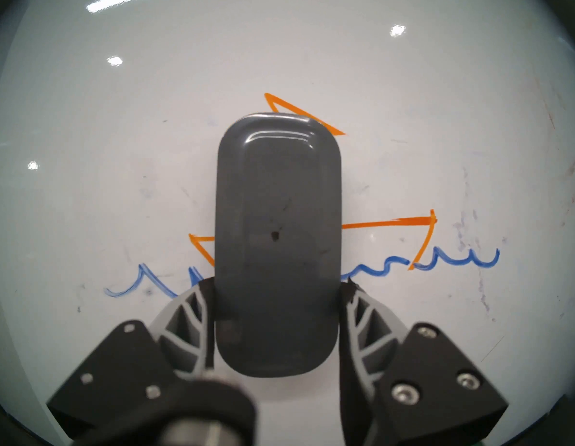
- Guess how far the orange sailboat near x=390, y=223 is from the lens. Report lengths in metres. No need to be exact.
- I'd estimate 0.14 metres.
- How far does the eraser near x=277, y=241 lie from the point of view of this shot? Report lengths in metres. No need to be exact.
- Roughly 0.11 metres from the viewpoint.
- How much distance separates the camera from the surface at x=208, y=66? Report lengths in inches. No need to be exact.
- That's 5 inches.
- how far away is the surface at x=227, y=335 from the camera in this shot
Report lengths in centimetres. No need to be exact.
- The camera is 10 centimetres from the surface at x=227, y=335.
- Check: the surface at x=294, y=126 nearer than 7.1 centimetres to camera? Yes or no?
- No.
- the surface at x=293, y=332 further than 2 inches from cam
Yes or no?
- Yes.
